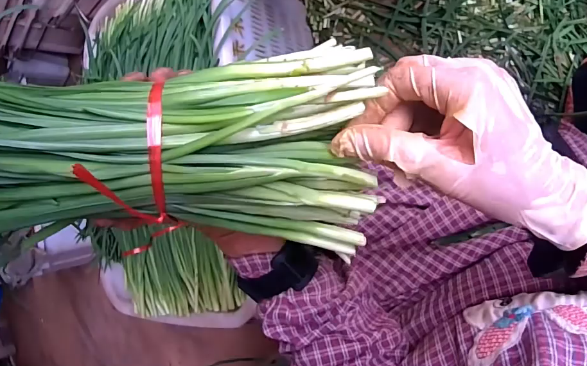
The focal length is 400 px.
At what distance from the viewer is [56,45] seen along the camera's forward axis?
144.4 centimetres

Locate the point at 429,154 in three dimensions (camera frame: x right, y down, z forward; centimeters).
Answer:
(6.7, -1.4, 18.8)

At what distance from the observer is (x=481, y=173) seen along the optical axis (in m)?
0.18

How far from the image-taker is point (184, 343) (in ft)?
3.99

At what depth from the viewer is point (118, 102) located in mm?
193

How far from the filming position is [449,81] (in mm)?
177

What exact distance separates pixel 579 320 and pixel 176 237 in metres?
0.55

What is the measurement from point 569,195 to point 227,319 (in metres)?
0.52

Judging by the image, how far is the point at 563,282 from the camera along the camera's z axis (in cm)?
27.7

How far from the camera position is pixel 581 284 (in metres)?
0.27

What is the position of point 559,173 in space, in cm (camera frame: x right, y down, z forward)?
(13.9, -0.3, 17.3)

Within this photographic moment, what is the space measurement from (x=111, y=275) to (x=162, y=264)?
0.24 meters

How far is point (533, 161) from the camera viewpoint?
0.556ft

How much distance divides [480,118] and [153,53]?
0.61m

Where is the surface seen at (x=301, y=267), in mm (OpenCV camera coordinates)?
(5, 67, 312)

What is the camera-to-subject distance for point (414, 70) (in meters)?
0.19
